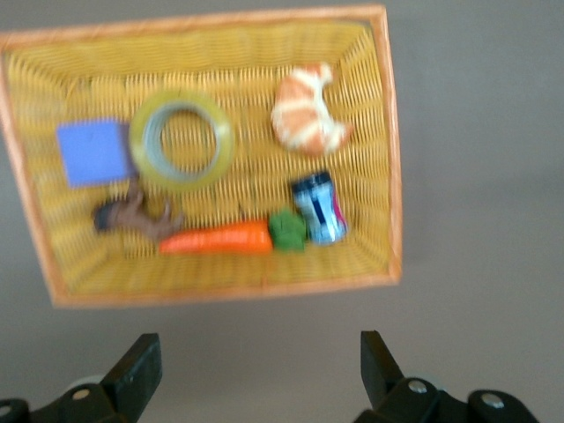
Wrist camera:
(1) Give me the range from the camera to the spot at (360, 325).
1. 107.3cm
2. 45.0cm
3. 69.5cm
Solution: 2. 45.0cm
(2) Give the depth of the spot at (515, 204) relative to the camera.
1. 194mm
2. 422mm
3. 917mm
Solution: 2. 422mm
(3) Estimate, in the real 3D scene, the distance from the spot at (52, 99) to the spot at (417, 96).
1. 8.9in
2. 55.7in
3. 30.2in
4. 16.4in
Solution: 4. 16.4in
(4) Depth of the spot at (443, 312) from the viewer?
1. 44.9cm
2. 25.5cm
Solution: 1. 44.9cm
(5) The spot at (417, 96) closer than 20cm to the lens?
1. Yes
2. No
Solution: 2. No
